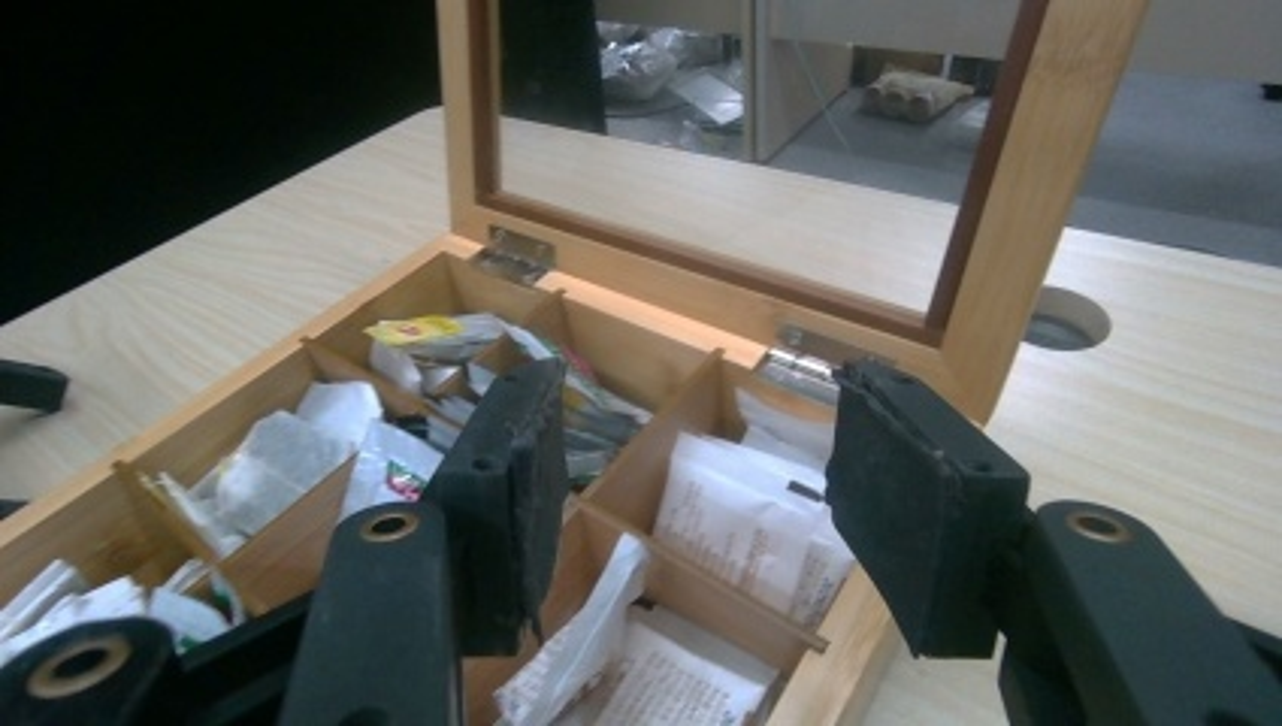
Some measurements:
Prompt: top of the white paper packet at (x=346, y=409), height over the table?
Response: 7.5cm

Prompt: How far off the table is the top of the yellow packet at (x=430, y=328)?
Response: 7.3cm

